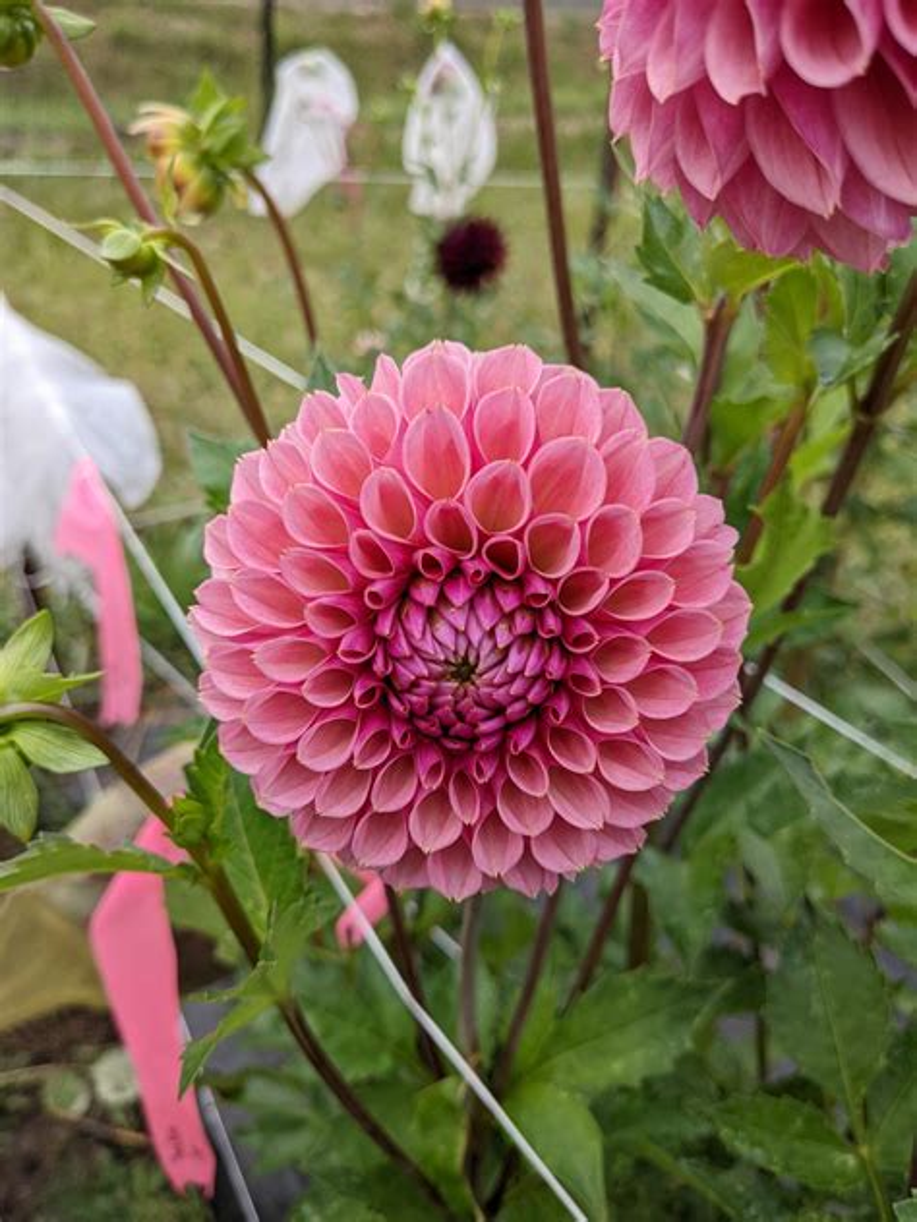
Of the pair the dahlia flower center and the pink plastic ribbon at (151, 1012), the one farther out is the pink plastic ribbon.
The true width of the large pink ball dahlia at (471, 621) is 10.5 centimeters.
Edge to edge, the dahlia flower center spans 3.5 centimeters.
Between the large pink ball dahlia at (471, 621) and the green stem at (225, 329), the nearer to the camera turns out to be the large pink ball dahlia.
